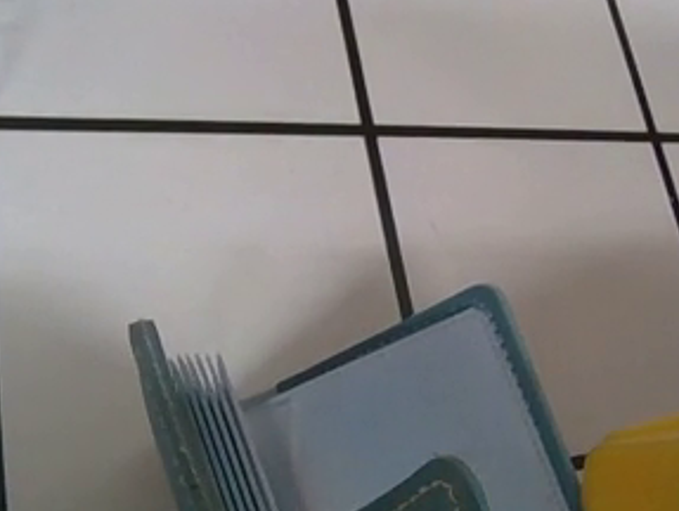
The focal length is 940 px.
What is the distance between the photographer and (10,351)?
212 mm

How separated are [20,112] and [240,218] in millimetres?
57

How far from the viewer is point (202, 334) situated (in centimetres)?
22.5

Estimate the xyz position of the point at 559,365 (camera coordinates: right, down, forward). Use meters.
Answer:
(0.060, 0.030, 0.251)

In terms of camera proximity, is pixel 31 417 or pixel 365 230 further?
pixel 365 230

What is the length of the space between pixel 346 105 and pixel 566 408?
103mm

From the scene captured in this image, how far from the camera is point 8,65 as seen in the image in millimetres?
240

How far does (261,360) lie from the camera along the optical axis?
0.745ft

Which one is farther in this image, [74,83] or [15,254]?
[74,83]

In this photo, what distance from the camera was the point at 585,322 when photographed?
10.21 inches

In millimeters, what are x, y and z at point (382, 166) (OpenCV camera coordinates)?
(12, -24, 261)

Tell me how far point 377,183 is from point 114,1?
0.083 meters

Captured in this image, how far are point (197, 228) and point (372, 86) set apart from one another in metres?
0.070

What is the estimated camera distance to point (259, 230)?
241 mm

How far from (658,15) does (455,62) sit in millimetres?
90

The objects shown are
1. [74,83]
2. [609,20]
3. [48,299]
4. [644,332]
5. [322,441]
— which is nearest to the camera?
[322,441]

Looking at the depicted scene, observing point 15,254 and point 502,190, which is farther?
point 502,190

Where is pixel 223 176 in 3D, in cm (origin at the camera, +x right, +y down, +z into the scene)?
(-2.9, -2.0, 24.5)

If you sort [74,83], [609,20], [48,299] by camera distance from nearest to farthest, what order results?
[48,299], [74,83], [609,20]

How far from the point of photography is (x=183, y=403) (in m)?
0.183

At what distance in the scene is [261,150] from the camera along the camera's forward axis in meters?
0.251

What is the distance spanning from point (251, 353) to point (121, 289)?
0.110 ft

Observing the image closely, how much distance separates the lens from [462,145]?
272mm
